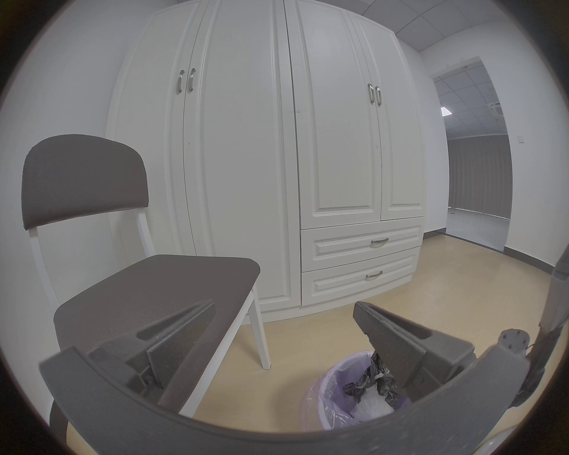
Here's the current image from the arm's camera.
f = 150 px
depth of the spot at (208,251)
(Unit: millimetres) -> 530 millimetres
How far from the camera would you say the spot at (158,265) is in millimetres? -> 314 millimetres
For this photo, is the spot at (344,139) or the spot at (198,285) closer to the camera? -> The spot at (198,285)
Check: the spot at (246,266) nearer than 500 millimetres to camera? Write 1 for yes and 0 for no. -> 1
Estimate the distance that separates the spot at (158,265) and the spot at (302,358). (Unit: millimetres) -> 577 millimetres
